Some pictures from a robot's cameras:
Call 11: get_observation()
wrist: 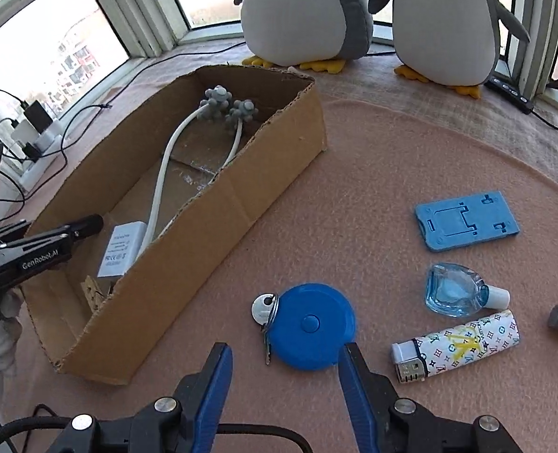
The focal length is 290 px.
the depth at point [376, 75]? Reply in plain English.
The depth of point [376, 75] is 31 centimetres.
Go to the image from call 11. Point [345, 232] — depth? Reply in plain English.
The depth at point [345, 232] is 19 centimetres.
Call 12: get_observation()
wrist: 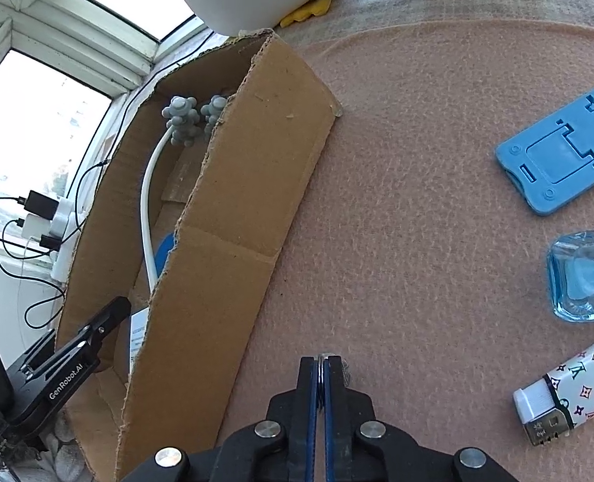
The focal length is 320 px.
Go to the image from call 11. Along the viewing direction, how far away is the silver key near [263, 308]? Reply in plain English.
Relative to the camera, the silver key near [263, 308] sits at a depth of 17 centimetres.
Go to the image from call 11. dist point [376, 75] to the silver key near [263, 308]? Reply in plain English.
The distance separating point [376, 75] and the silver key near [263, 308] is roughly 30 centimetres.
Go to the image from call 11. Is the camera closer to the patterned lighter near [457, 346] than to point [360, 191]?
Yes
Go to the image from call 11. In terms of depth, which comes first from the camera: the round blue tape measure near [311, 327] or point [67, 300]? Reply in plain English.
Between the round blue tape measure near [311, 327] and point [67, 300], the one closer to the camera is the round blue tape measure near [311, 327].
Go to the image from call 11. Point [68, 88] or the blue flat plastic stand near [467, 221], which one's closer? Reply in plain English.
Of the two, the blue flat plastic stand near [467, 221] and point [68, 88], the one nearest the camera is the blue flat plastic stand near [467, 221].
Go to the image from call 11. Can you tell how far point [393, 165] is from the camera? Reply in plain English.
The estimated depth of point [393, 165] from the camera is 22 centimetres.
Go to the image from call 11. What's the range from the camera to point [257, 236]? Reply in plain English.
The camera is separated from point [257, 236] by 21 centimetres.
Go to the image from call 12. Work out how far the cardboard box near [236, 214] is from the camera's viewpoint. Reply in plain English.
Measured from the camera, the cardboard box near [236, 214] is 13 centimetres away.
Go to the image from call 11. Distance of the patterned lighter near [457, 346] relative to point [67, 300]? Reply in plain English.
Measured point to point, point [67, 300] and the patterned lighter near [457, 346] are 30 centimetres apart.
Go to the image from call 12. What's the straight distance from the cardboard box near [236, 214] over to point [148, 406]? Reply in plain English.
Point [148, 406] lies at a distance from the cardboard box near [236, 214] of about 9 centimetres.
